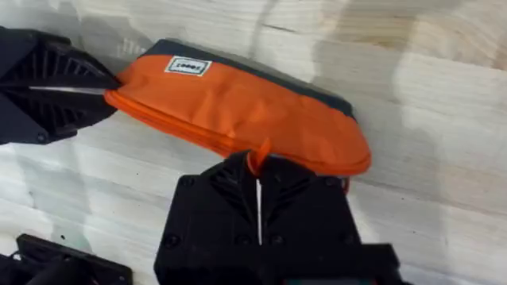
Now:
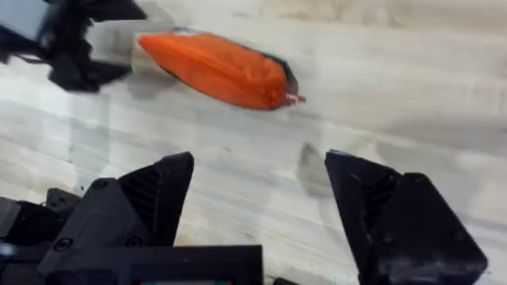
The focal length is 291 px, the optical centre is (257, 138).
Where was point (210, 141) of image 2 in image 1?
hidden
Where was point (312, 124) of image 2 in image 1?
[386, 197]
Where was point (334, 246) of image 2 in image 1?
out of view
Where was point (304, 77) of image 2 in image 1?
[382, 136]
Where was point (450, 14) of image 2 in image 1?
out of view
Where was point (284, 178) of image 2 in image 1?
hidden
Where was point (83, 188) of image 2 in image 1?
[65, 236]
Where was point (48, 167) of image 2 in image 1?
[7, 210]
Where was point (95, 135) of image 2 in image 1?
[62, 180]
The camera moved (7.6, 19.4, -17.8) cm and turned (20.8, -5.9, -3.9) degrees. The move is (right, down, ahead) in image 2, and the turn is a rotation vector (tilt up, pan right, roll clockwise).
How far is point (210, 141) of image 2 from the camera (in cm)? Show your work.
In image 1: hidden, so can't triangulate
Depth: about 48.2 cm
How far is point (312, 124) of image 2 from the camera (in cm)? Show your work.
In image 1: (386, 197)
Lens distortion: small
Corrected for the turn = (386, 197) rotated by (-20.8, 5.9, 3.9) degrees = (441, 342)
Shift in y = 342 - 124 = 218 px
Pixels from centre = 342 - 138 = 204 px
Depth = (focal length * move down - pixels from centre * move ahead) / shift = (291 * 19.4 - 204 * (-17.8)) / 218 = (5645.4 - (-3631.2)) / 218 = 9276.6 / 218 = 42.6 cm
